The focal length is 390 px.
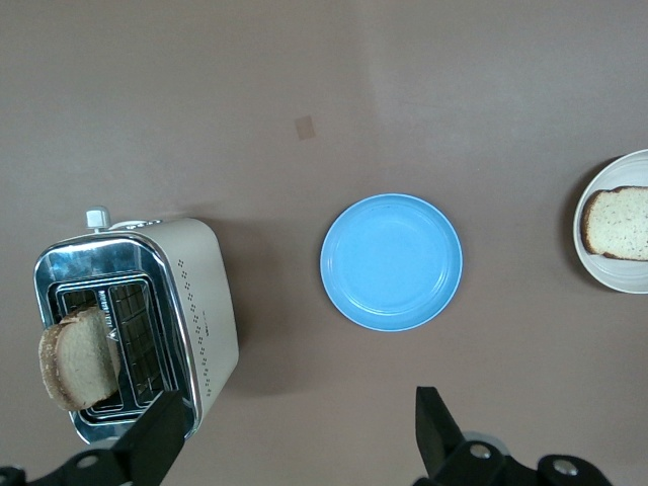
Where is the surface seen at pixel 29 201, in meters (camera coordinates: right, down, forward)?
(-0.446, -0.068, 0.582)

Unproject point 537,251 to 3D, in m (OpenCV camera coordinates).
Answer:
(0.305, 0.006, 0.567)

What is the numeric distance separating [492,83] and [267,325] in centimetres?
47.2

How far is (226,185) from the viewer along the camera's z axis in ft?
1.861

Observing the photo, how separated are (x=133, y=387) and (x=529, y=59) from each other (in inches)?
25.26

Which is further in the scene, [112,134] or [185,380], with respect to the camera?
[112,134]

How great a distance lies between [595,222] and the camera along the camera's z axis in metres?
0.543

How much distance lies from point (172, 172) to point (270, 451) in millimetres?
467

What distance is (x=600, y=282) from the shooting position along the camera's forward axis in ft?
1.872

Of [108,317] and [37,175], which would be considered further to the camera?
[37,175]

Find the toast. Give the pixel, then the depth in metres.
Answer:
(76, 356), 0.397 metres

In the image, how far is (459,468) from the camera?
0.319 ft

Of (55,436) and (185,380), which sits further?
(55,436)

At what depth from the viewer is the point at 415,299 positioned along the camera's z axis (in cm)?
57.5

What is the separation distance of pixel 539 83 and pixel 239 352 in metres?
0.580

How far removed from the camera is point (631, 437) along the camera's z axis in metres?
0.610

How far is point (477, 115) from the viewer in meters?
0.538

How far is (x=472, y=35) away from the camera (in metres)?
0.521
